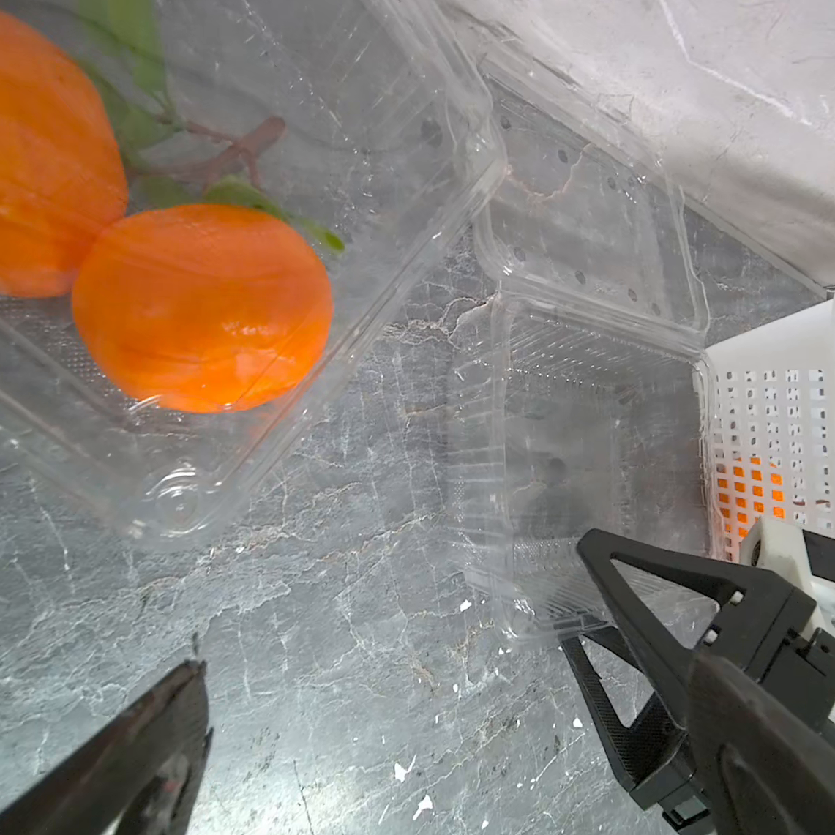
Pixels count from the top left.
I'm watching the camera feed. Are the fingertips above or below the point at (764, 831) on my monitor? above
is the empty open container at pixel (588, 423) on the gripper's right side yes
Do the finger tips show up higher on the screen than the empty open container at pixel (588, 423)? no
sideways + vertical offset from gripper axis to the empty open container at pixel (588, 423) 85 mm to the right, 52 mm down
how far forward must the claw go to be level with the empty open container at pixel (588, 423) 208 mm
